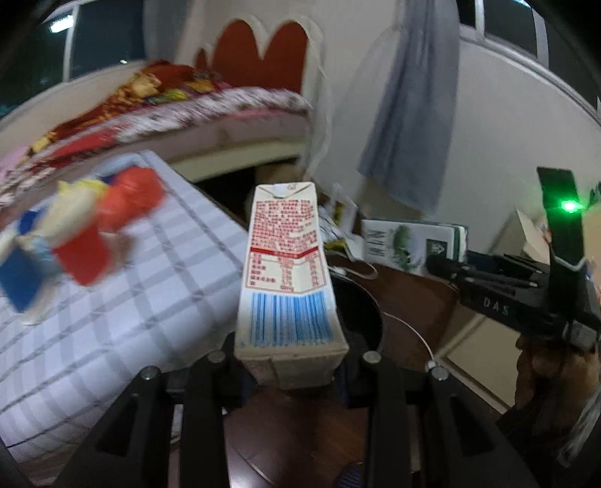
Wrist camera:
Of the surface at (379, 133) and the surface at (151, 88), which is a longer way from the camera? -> The surface at (151, 88).
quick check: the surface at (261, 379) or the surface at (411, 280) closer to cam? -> The surface at (261, 379).
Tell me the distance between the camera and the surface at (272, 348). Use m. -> 0.067 meters.
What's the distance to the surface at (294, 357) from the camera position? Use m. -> 0.066 meters.
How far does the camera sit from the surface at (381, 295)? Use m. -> 0.759 meters.
